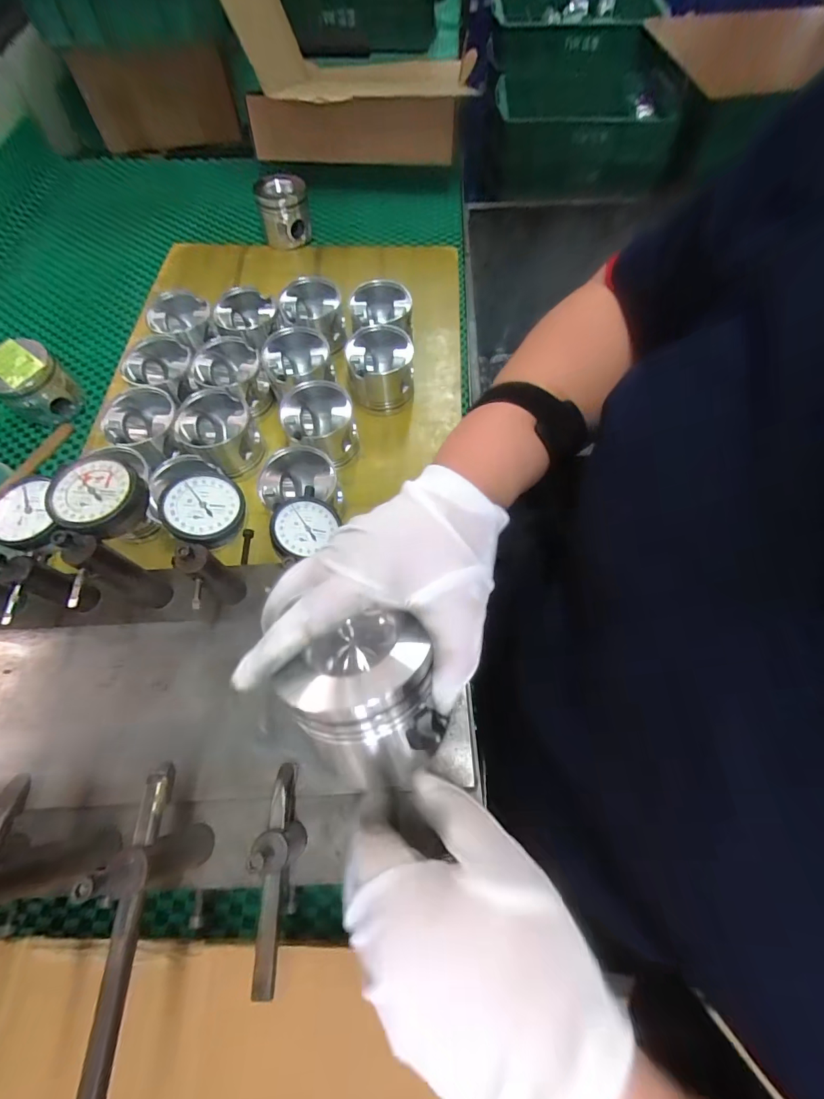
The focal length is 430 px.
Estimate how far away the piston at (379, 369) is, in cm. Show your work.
Edge pixels: (379, 324), (379, 413)
Physical size ~ 12.1 cm
Size in pixels = 413 - 324 = 89 px
Distance = focal length * physical size / size in pixels = 430 * 12.1 / 89 = 58.5 cm
